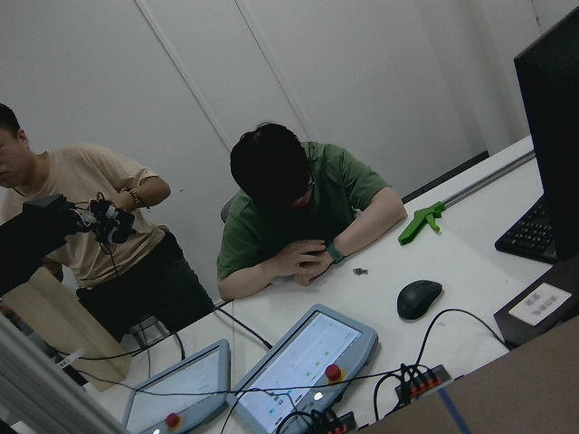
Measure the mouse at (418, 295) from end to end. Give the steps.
Physical size ≈ 10.2 cm
Edge pixels: (399, 315), (433, 281)
Size in the image = √((433 - 399)² + (315 - 281)²) = 48 px
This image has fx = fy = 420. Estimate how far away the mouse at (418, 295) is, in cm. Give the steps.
Distance = focal length × physical size / size in the image = 420 × 10.2 / 48 = 89.2 cm
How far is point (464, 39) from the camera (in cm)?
197.0
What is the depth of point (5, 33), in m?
1.97
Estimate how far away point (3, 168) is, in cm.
131.2
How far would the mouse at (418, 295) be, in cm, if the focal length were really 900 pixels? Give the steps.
Distance = focal length × physical size / size in the image = 900 × 10.2 / 48 = 191.2 cm
